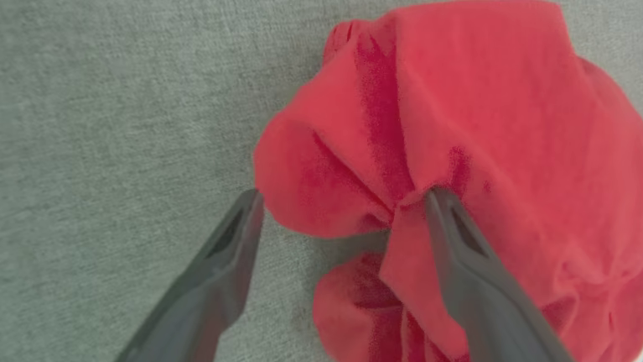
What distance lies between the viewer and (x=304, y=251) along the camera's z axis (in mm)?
159

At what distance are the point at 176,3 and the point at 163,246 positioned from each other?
0.08 metres

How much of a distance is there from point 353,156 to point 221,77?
0.205 feet

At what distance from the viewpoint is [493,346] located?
0.07m

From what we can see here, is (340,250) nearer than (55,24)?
No

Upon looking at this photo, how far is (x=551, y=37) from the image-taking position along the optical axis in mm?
121

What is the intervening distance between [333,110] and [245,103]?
50mm

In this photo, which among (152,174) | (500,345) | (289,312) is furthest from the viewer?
(289,312)

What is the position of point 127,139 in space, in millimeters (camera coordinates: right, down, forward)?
(-60, -13, 129)

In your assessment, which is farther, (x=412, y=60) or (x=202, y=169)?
(x=202, y=169)

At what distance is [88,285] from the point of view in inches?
4.94

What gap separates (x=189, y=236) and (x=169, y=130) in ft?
0.12

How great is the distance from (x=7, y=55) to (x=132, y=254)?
0.07 m

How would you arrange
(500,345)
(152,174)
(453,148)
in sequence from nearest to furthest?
(500,345) < (453,148) < (152,174)

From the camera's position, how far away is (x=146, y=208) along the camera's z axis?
132 millimetres

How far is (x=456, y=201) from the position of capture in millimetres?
98

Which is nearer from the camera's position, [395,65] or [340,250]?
[395,65]

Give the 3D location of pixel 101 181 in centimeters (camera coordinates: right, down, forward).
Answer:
(-6.7, 0.0, 12.6)

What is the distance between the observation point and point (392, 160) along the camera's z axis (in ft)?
0.36

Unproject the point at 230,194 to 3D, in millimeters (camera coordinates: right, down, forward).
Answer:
(-31, 5, 145)

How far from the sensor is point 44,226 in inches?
4.72

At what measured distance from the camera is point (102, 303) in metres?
0.13

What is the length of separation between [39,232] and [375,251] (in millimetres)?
120
